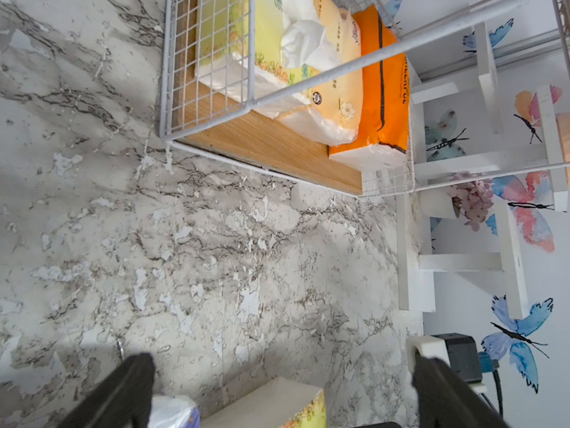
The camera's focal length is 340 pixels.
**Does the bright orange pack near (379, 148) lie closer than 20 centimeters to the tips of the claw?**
No.

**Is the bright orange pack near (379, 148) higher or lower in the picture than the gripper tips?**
Higher.

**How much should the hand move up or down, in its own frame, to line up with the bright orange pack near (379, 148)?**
4.9 centimeters down.

